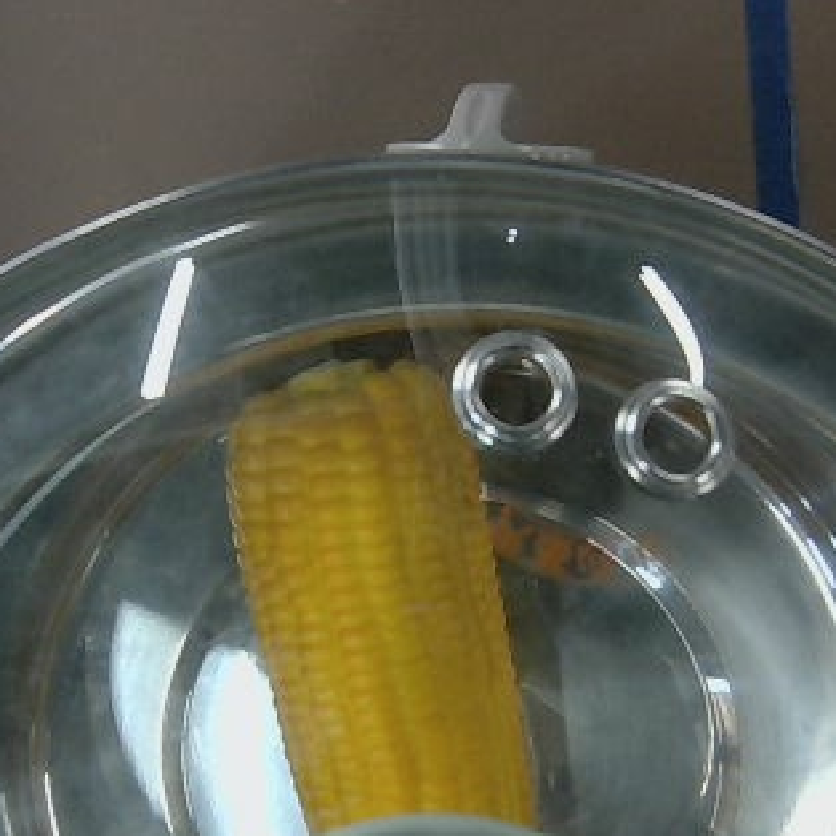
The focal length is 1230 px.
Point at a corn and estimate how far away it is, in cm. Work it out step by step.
Location: (363, 539)
Endpoints: (257, 626), (495, 582)
Size in pixels = √((495 − 257)² + (626 − 582)²) = 242 px
Real size ≈ 4.8 cm
Depth = focal length × real size / size in pixels = 1230 × 4.8 / 242 = 24.4 cm
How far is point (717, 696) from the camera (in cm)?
27.9
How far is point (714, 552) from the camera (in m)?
0.261
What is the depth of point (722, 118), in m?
0.303
